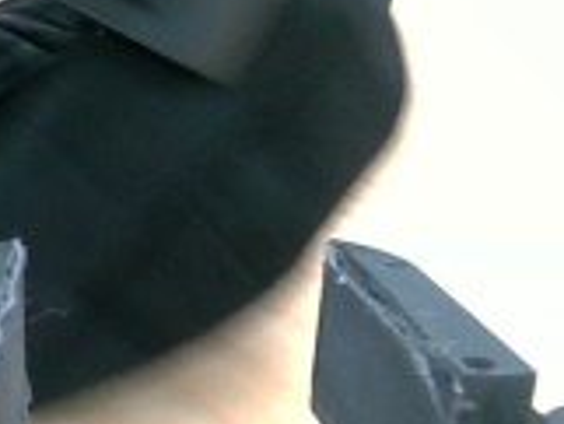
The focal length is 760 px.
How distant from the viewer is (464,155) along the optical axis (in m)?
0.330

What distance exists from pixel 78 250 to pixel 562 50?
0.955 feet

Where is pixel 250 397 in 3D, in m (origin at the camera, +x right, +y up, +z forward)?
(-0.010, -0.055, 0.227)

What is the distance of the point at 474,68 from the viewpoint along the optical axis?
1.275 feet

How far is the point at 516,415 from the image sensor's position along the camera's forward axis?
73mm

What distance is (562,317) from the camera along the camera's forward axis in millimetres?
262

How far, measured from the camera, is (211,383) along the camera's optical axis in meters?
0.229

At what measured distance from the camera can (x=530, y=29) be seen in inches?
16.54

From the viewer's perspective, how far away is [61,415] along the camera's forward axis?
21.5cm

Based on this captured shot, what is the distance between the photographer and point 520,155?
13.09 inches

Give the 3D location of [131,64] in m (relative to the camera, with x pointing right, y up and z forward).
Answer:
(-0.036, 0.035, 0.182)

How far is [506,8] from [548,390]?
25.8cm

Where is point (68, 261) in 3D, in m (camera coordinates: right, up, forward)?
(-0.055, -0.013, 0.191)

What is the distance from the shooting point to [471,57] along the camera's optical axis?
15.54 inches
